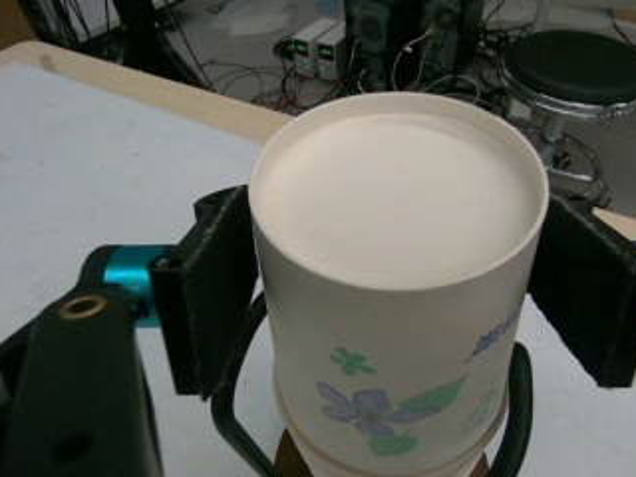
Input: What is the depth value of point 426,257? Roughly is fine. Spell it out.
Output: Eight centimetres.
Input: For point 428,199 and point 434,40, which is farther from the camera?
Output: Point 434,40.
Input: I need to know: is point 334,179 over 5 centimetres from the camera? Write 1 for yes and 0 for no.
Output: 1
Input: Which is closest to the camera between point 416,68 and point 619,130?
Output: Point 619,130.
